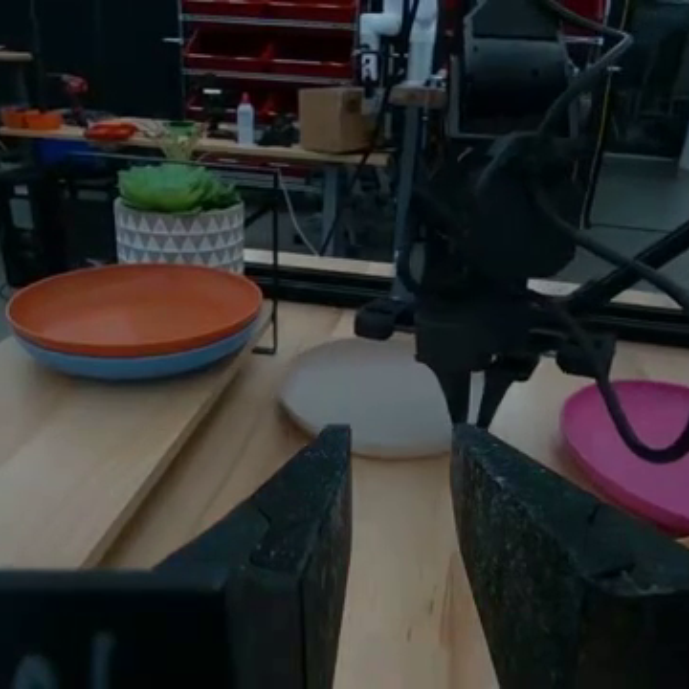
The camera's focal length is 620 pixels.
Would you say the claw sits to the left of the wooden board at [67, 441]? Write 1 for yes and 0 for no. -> 0
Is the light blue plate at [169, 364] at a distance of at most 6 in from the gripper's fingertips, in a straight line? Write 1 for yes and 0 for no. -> 0
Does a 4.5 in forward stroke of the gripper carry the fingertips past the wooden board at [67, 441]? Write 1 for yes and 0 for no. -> 0
